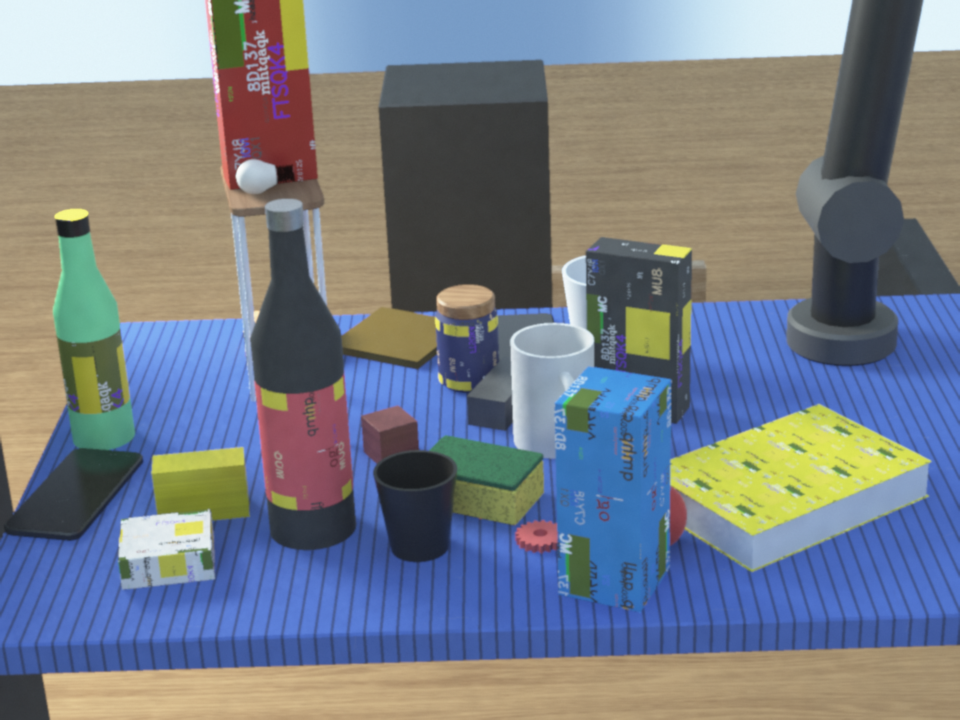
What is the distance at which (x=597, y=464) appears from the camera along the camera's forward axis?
4.420 feet

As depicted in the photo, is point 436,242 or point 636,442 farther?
point 436,242

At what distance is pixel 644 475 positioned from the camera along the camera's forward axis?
4.407 ft

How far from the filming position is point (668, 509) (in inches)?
55.78

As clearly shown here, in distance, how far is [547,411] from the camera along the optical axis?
1607 mm

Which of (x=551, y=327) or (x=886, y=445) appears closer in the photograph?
(x=886, y=445)

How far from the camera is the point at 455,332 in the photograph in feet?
5.663

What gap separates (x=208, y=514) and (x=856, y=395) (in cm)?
65.4

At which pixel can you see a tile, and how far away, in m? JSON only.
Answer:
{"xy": [393, 338], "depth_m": 1.865}

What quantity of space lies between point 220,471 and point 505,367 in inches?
13.44

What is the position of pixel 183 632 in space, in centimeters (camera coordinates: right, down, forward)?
(-23.7, 21.8, 138.8)

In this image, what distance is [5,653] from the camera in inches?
54.51

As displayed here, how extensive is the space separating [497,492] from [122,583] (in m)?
0.327

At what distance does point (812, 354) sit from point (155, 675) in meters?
1.466

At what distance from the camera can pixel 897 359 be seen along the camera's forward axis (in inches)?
70.53

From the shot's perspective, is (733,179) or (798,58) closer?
(733,179)

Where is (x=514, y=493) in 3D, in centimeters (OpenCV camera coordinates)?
(3.0, 11.5, 150.3)

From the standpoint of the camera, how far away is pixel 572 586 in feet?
4.612
